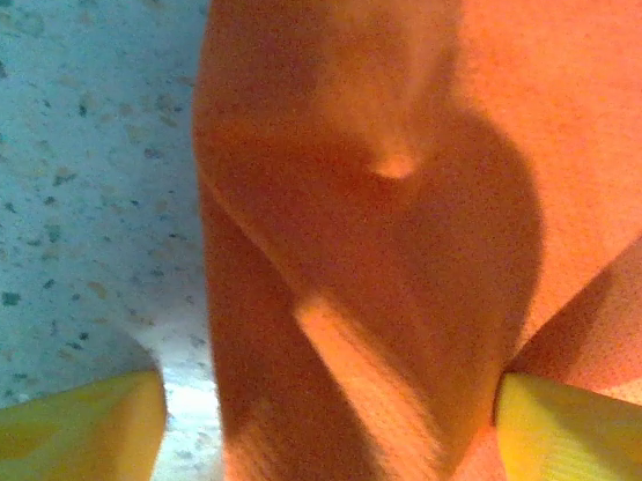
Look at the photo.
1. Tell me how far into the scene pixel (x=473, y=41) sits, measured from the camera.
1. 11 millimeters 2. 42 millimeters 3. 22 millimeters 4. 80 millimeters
4. 80 millimeters
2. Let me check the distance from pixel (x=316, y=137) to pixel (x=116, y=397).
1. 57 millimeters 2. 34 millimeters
1. 57 millimeters
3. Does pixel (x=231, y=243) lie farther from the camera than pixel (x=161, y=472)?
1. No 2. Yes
1. No
